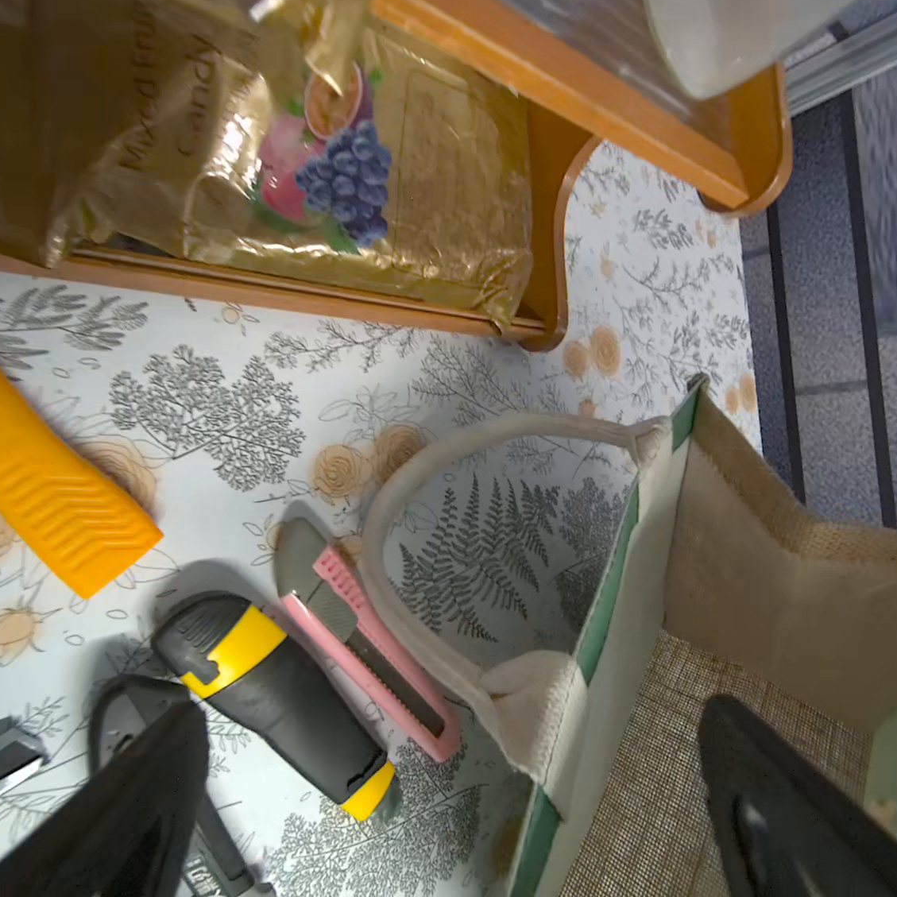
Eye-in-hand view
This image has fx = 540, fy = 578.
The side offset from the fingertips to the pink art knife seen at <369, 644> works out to 4.0 cm to the left.
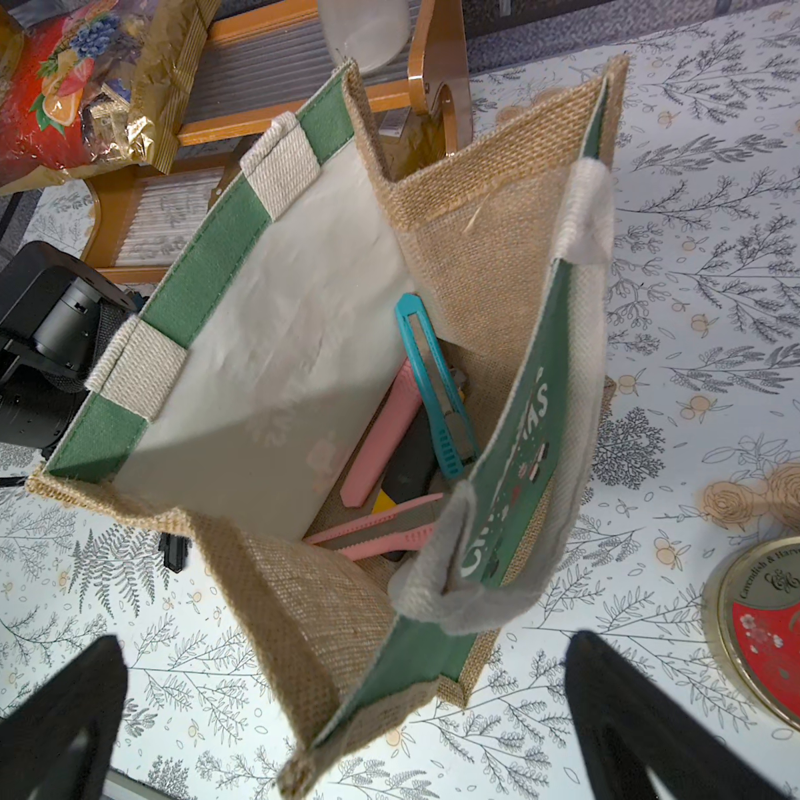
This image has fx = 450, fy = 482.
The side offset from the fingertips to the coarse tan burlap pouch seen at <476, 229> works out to 6.7 cm to the right.
